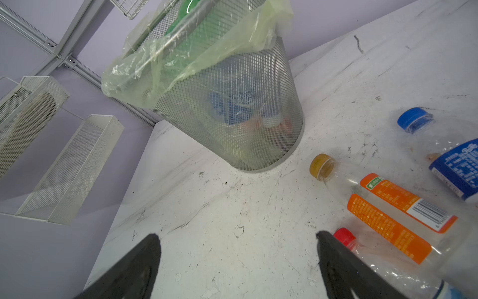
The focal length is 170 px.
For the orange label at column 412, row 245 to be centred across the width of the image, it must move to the left.
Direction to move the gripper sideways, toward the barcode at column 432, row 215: right.
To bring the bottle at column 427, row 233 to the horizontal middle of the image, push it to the left.
